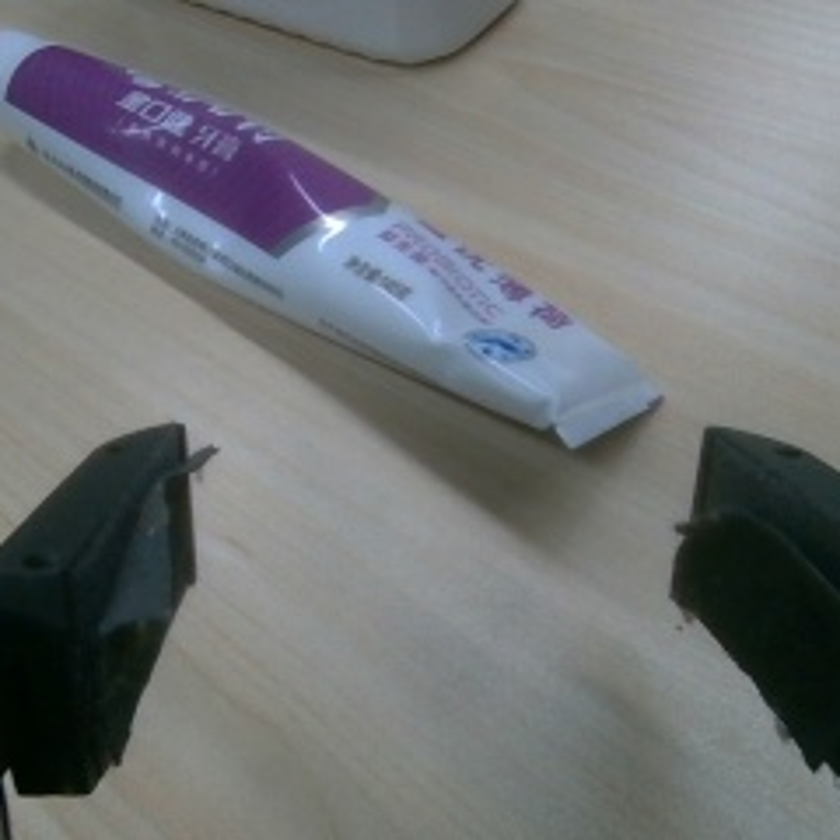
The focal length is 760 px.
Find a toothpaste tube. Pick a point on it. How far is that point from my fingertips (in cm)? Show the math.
Where the fingertips would meet: at (429, 464), depth: about 11.2 cm
Toothpaste tube: at (218, 190), depth: about 17.0 cm
Ahead = object depth - fingertip depth = 17.0 - 11.2 = 5.8 cm
Right of the fingertips: about -4.3 cm
Down from the fingertips: about -5.8 cm
Total distance = sqrt(ahead^2 + right^2 + down^2) = sqrt(5.8^2 + (-4.3)^2 + (-5.8)^2) = 9.3 cm
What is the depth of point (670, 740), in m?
0.120
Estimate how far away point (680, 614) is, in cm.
13.1
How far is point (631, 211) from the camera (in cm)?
18.6
